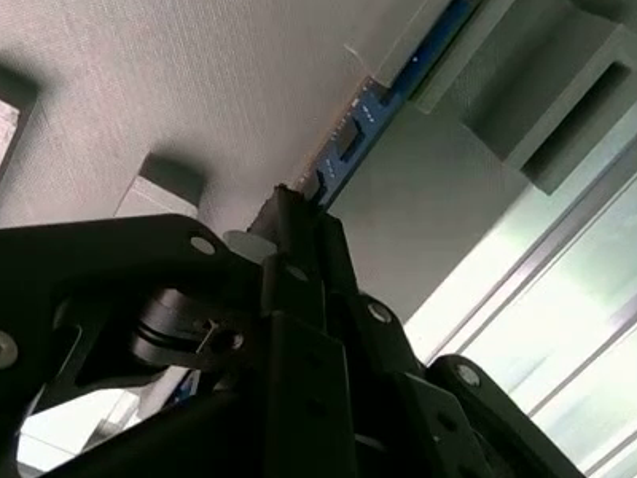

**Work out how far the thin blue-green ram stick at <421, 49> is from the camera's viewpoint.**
0.134 meters.

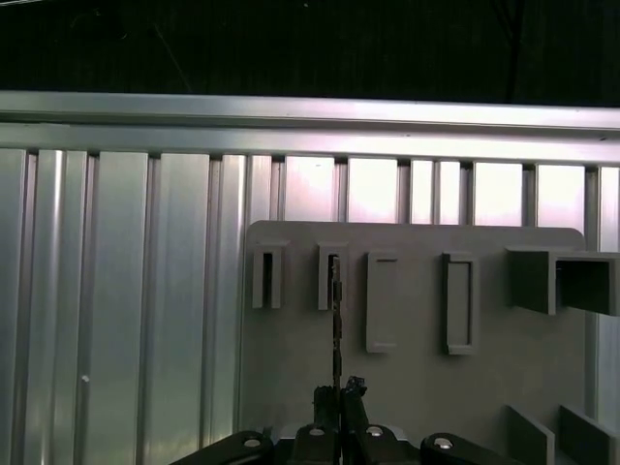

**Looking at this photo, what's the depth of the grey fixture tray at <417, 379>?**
0.232 meters.

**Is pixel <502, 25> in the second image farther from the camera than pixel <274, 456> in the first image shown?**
Yes.

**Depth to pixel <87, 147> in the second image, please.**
0.241 meters.

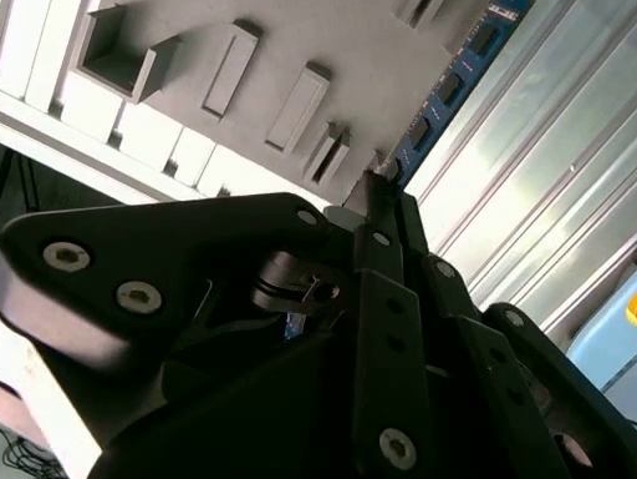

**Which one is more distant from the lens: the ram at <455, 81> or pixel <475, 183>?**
Pixel <475, 183>.

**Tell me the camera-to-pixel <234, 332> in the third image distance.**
0.102 meters.

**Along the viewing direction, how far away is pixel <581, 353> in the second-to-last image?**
0.232 meters.

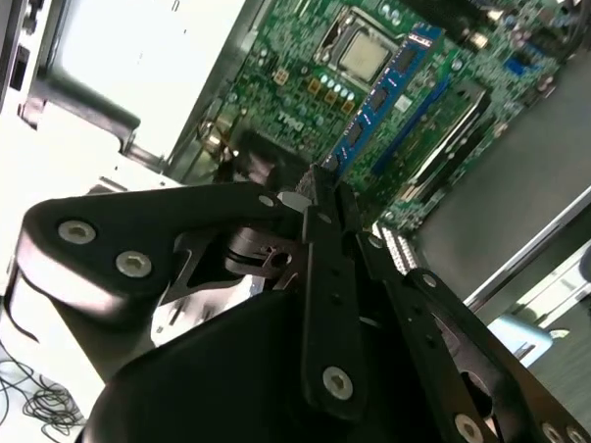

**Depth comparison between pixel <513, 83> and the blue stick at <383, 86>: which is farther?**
Pixel <513, 83>.

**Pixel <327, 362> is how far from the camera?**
0.068 meters.

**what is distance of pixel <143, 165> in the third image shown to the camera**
0.348 meters.

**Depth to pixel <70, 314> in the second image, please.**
0.239 meters.

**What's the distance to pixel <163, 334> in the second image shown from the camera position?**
0.239 meters.

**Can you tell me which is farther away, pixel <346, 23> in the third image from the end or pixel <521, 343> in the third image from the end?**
Pixel <346, 23> in the third image from the end.

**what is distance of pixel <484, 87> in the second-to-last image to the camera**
0.305 meters.

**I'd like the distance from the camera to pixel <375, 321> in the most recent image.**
0.096 meters.

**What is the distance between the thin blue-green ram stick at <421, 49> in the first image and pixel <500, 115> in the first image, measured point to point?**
0.031 meters.

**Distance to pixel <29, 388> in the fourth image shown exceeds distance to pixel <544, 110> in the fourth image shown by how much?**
1.410 meters.

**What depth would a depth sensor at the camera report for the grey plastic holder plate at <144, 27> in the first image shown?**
0.147 meters.

